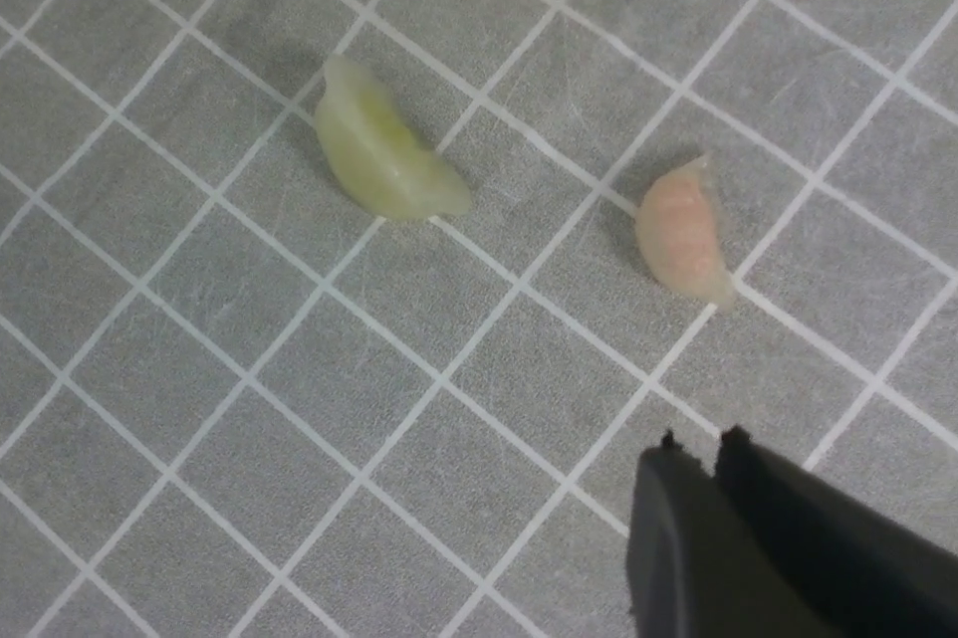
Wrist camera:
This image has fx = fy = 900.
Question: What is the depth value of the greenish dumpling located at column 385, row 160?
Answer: It's 27.5 cm away.

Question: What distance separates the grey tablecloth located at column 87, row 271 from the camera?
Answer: 30.5 cm or so.

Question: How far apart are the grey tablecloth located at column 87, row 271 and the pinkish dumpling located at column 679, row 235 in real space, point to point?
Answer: I'd say 18.9 cm.

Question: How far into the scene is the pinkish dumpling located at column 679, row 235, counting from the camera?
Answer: Looks like 26.1 cm.

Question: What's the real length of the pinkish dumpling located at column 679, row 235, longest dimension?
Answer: Probably 3.8 cm.

